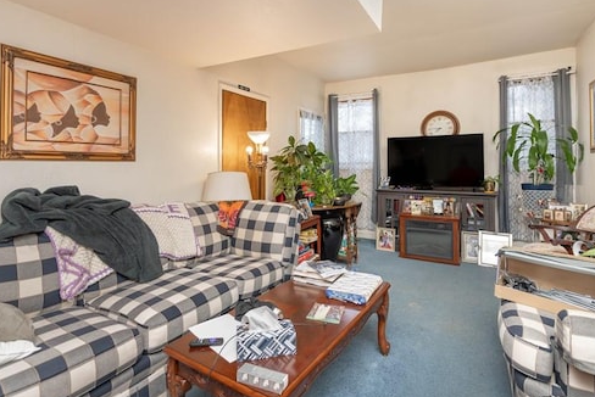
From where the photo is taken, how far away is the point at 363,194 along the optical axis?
513 centimetres

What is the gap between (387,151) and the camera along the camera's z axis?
4908 mm

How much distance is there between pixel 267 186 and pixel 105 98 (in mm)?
2065

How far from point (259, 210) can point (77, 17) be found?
6.07 ft

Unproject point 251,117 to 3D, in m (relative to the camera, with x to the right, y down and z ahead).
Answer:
(-0.53, -0.95, 3.63)

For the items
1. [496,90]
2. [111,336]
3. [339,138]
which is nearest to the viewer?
[111,336]

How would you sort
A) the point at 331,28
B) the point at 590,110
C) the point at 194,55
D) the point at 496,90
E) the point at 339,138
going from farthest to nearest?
the point at 339,138
the point at 496,90
the point at 590,110
the point at 194,55
the point at 331,28

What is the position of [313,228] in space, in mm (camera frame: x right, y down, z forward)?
(182, 318, 3557)

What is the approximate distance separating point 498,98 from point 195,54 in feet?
12.8

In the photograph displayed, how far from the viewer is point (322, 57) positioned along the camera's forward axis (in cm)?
405

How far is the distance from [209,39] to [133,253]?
159 centimetres

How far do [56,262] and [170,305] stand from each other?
696mm

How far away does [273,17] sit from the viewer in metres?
1.95

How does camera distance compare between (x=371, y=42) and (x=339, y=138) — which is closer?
(x=371, y=42)

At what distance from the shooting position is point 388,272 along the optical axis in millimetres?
3662

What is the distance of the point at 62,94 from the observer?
2.03 m

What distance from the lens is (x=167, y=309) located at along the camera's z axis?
1.68 m

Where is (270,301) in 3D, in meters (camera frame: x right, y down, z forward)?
(-0.15, 0.57, 1.83)

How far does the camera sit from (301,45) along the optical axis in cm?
239

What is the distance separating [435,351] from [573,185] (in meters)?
3.18

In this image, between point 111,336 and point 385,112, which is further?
point 385,112

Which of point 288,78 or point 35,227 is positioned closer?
point 35,227

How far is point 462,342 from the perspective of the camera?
2.21 m
